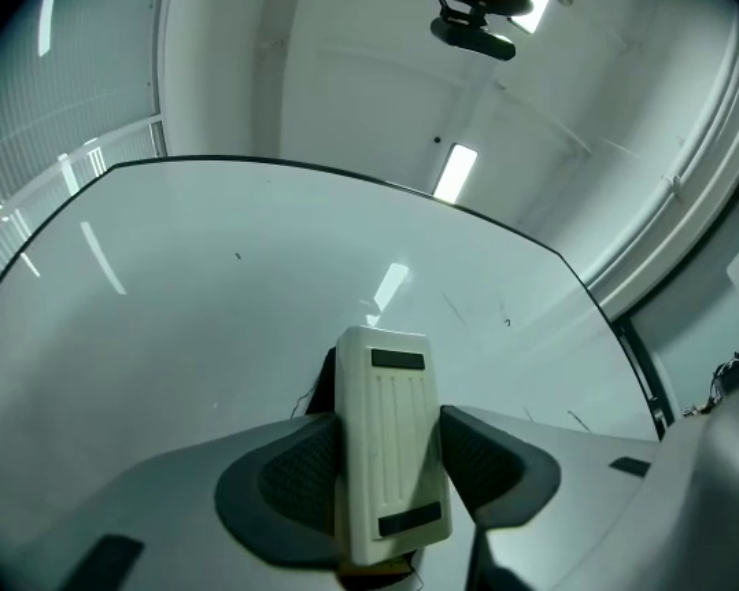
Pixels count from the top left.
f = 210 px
<question>From where the camera sits, does the point at (473, 178) lie nearer than the eraser seen at (384, 405)? Write 1 for yes and 0 for no.</question>
<answer>0</answer>
<question>Is the point at (262, 204) set back farther from the camera than the point at (483, 342)? Write 1 for yes and 0 for no.</question>
<answer>1</answer>
<question>Depth to the point at (251, 454), please. Report lengths in cm.</question>
<answer>4.7 cm.</answer>
<question>Say the depth of the point at (473, 198). Report lengths in cm.</question>
<answer>194.1 cm.</answer>
<question>Give me the range from the camera to the point at (294, 185). Report lengths in cm.</question>
<answer>28.7 cm.</answer>
<question>Say the depth of the point at (402, 236). Report lengths in cm.</question>
<answer>26.0 cm.</answer>
